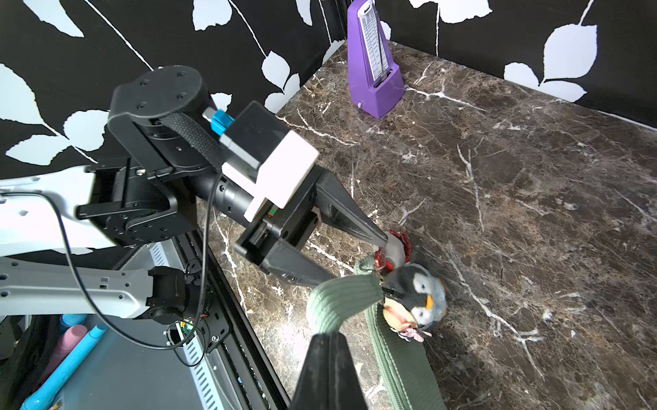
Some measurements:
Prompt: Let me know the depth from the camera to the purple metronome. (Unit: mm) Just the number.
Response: 496

